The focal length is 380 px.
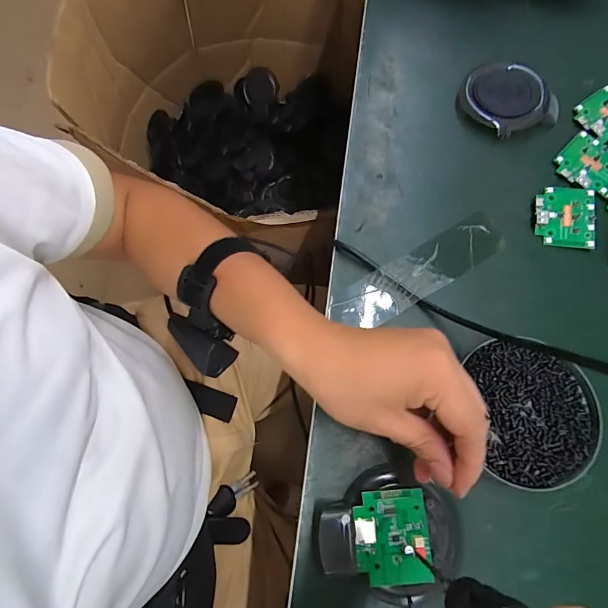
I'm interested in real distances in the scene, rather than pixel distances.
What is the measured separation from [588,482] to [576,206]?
0.795 ft

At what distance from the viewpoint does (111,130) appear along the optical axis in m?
0.722

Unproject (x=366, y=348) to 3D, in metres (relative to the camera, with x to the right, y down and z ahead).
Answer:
(0.039, 0.028, 0.231)

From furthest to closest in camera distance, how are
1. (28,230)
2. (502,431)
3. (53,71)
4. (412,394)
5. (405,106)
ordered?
(53,71) > (405,106) > (502,431) > (28,230) > (412,394)

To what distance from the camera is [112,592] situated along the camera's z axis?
27.5cm

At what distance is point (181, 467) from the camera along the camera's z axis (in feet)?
1.146

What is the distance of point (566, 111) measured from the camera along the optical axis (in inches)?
15.96

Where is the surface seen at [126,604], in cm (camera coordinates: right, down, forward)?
(-14.0, 23.7, 29.2)

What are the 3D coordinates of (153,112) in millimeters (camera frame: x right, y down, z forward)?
(-336, -428, 839)

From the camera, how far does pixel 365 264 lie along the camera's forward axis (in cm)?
33.9

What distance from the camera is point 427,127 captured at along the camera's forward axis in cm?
39.2

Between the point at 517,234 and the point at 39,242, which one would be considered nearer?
the point at 39,242

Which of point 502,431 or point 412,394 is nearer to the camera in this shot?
point 412,394

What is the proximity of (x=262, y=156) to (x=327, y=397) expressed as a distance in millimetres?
831

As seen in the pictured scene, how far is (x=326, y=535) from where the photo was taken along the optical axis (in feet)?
0.854

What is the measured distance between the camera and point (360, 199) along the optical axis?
0.367 metres

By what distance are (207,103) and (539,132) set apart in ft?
2.362

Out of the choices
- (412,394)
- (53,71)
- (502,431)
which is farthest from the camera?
(53,71)

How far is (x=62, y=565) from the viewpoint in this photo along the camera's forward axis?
0.775 ft

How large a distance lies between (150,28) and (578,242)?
79.3 centimetres

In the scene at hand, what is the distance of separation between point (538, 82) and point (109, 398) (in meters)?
0.496

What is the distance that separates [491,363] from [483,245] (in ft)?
0.381

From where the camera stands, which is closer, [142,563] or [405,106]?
[142,563]
